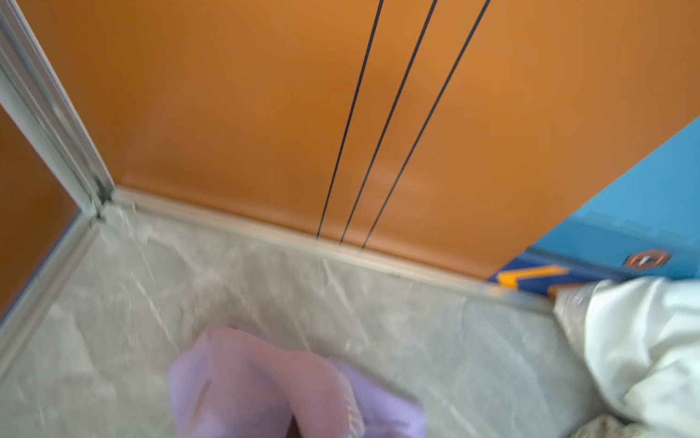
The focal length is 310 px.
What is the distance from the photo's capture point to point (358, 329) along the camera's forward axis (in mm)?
403

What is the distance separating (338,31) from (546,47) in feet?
0.520

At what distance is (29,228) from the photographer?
356 mm

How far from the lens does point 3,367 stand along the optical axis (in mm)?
289

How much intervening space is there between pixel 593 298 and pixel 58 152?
0.722m

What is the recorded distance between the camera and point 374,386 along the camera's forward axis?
362mm

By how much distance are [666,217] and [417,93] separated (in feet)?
1.020

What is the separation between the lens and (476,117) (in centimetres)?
30.7

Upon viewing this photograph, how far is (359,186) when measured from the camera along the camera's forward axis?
0.395 m

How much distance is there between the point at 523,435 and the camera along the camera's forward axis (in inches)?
15.08

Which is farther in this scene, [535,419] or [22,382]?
[535,419]

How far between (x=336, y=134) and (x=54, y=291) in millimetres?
376

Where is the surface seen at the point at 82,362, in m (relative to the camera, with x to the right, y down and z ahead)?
(-0.290, 0.145, 0.307)

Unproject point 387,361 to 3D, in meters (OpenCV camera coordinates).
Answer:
(0.045, 0.166, 0.390)

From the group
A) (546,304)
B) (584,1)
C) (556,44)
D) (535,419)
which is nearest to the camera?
(584,1)

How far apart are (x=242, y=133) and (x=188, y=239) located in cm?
16.5

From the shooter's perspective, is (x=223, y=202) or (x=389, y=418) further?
(x=223, y=202)

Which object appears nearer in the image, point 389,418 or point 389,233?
point 389,418

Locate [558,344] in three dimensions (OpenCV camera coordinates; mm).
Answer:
(288, 165, 463)

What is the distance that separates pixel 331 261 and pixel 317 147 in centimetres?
16.2

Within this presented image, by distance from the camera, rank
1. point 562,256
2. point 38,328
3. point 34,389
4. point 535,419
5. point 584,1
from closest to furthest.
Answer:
point 584,1
point 34,389
point 38,328
point 535,419
point 562,256

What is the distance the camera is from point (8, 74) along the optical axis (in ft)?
0.937

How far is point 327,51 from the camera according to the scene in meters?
0.273
